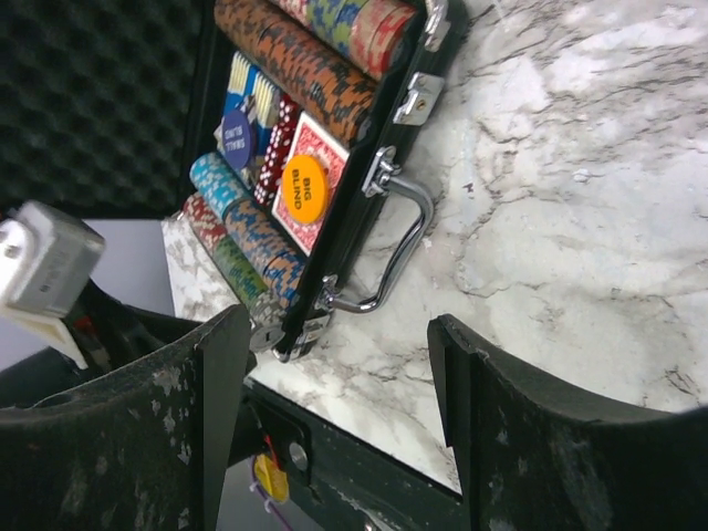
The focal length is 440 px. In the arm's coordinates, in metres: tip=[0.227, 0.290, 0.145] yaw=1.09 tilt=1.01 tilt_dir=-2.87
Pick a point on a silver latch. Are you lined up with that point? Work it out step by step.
Silver latch: at (424, 87)
Where the gripper would land, going straight down: (525, 269)
Error right in the picture ≈ -0.047 m
Error up in the picture ≈ 0.096 m
Picture right, in the arm's axes = (cos(yaw), sin(yaw)) = (cos(1.09), sin(1.09)) = (0.462, 0.887)
Picture up, in the arm's axes = (-sin(yaw), cos(yaw)) = (-0.887, 0.462)
Move = error right * picture right + error up * picture up = -0.047 * (0.462, 0.887) + 0.096 * (-0.887, 0.462) = (-0.107, 0.003) m
New position = tip + move = (0.227, 0.290) + (-0.107, 0.003) = (0.120, 0.293) m
Length of the move = sqrt((-0.107)^2 + 0.003^2) = 0.107 m
Lined up (within 0.02 m)? 0.107 >= 0.02, so no
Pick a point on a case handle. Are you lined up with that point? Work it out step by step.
Case handle: at (382, 181)
Where the gripper would land, going straight down: (525, 269)
Error right in the picture ≈ -0.074 m
Error up in the picture ≈ 0.047 m
Picture right, in the arm's axes = (cos(yaw), sin(yaw)) = (cos(1.09), sin(1.09)) = (0.462, 0.887)
Picture up, in the arm's axes = (-sin(yaw), cos(yaw)) = (-0.887, 0.462)
Move = error right * picture right + error up * picture up = -0.074 * (0.462, 0.887) + 0.047 * (-0.887, 0.462) = (-0.076, -0.044) m
New position = tip + move = (0.227, 0.290) + (-0.076, -0.044) = (0.151, 0.246) m
Length of the move = sqrt((-0.076)^2 + (-0.044)^2) = 0.088 m
Lined up (within 0.02 m)? 0.088 >= 0.02, so no
